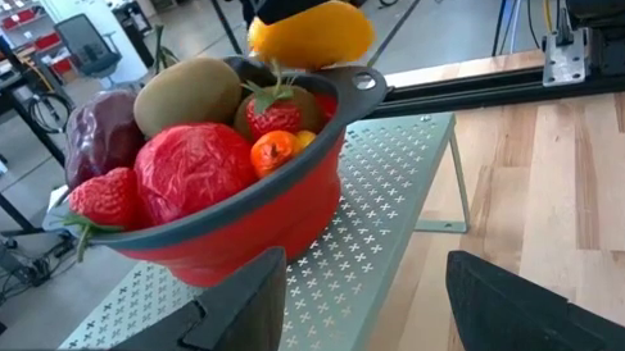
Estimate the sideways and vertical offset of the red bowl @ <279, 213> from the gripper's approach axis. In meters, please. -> left 0.04 meters; down 0.03 meters
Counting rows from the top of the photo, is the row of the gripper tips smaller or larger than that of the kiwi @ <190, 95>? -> larger
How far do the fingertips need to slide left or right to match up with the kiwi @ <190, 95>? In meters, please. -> left 0.09 meters
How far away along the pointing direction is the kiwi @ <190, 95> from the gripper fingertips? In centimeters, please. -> about 16 centimeters
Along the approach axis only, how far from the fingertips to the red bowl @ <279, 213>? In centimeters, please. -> about 12 centimeters
